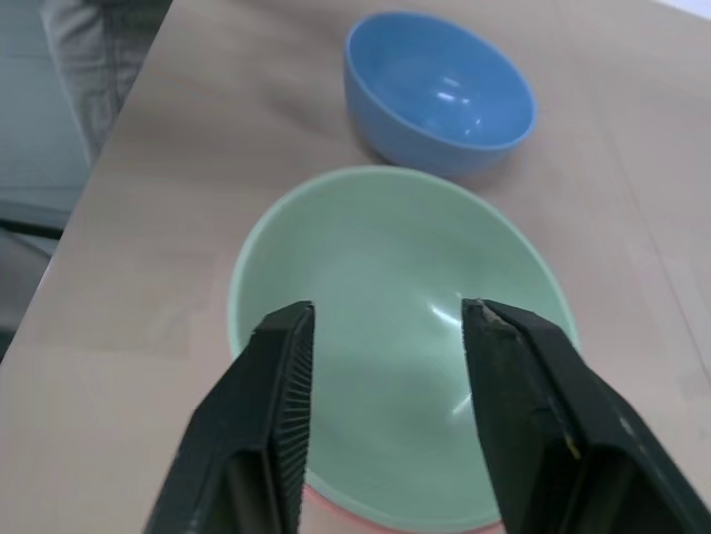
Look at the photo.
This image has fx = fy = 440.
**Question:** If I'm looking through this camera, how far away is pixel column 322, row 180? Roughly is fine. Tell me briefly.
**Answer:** Depth: 20 cm.

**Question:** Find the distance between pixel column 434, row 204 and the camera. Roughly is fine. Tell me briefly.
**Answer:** I'd say 21 cm.

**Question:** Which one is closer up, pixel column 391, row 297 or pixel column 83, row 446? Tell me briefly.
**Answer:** Pixel column 83, row 446, I think.

